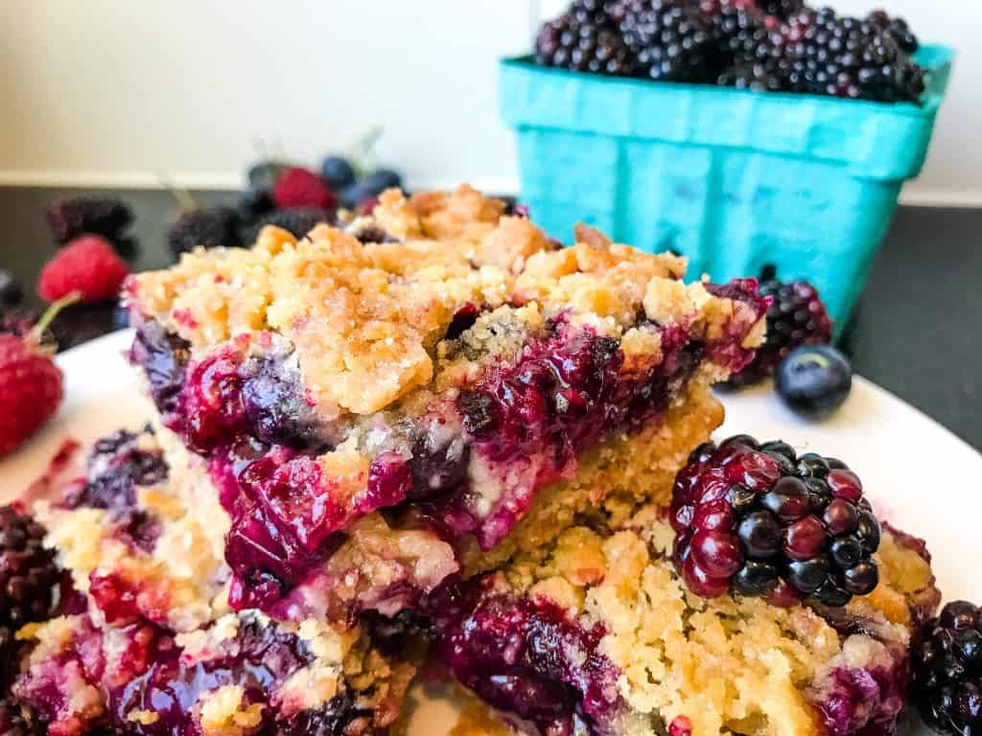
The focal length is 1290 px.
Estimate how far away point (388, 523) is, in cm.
18.2
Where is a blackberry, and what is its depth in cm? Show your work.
Pixel: (772, 525)
Endpoints: (673, 497), (872, 553)
Size in pixels = √((872 − 673)² + (553 − 497)²) = 207 px
Real size ≈ 2.8 cm
Depth = focal length × real size / size in pixels = 1290 × 2.8 / 207 = 17.4 cm
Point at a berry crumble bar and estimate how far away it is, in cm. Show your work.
Pixel: (426, 387)
Endpoints: (161, 417), (760, 338)
Size in pixels = √((760 − 161)² + (417 − 338)²) = 604 px
Real size ≈ 8.9 cm
Depth = focal length × real size / size in pixels = 1290 × 8.9 / 604 = 19.0 cm
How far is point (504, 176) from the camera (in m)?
0.436
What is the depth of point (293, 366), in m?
0.185
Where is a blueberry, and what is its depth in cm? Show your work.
Pixel: (814, 379)
Endpoints: (778, 395), (851, 366)
Size in pixels = √((851 − 778)² + (395 − 366)²) = 79 px
Real size ≈ 1.5 cm
Depth = focal length × real size / size in pixels = 1290 × 1.5 / 79 = 24.5 cm
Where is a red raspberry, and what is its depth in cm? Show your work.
Pixel: (83, 272)
Endpoints: (37, 283), (124, 263)
Size in pixels = √((124 − 37)² + (283 − 263)²) = 89 px
Real size ≈ 2.3 cm
Depth = focal length × real size / size in pixels = 1290 × 2.3 / 89 = 33.3 cm
